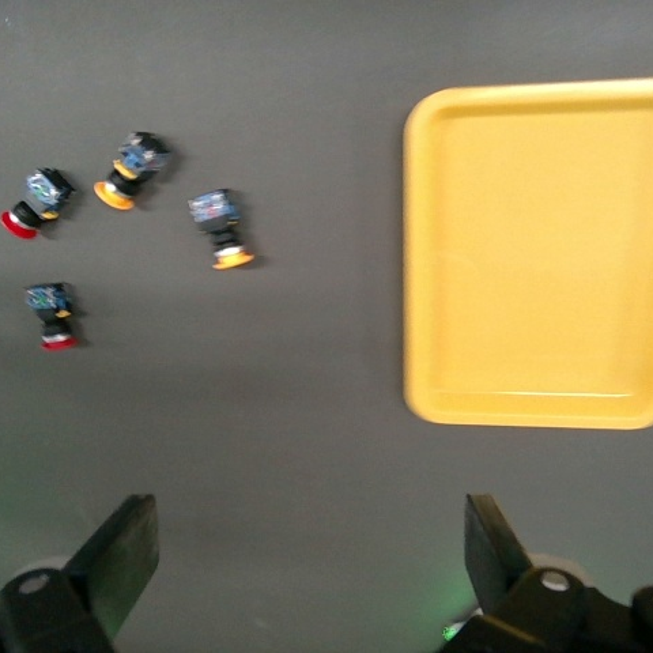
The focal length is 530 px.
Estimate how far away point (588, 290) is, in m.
0.525
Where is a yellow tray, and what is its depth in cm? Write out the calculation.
Location: (559, 200)
Edges: (568, 83), (568, 426)
Size in the image = 426 - 83 = 343 px
Real size: about 33.7 cm
Depth = focal length * real size / size in the image = 530 * 33.7 / 343 = 52.1 cm
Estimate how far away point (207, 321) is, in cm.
60.6
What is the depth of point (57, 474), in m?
0.722
